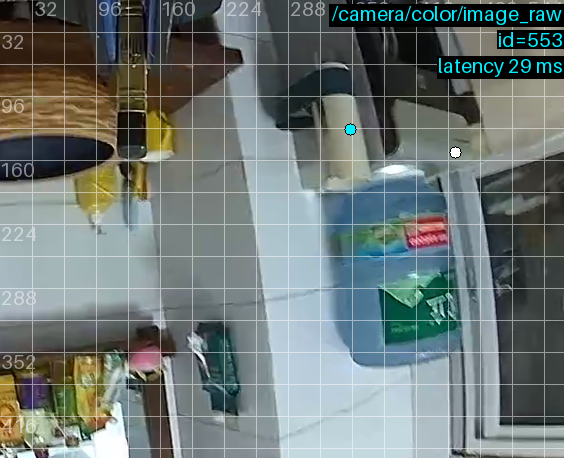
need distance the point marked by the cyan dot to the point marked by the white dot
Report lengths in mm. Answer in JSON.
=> {"result_mm": 296}
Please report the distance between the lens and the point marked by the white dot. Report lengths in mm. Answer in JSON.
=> {"result_mm": 1093}
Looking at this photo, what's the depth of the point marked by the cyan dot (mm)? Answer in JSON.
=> {"result_mm": 958}
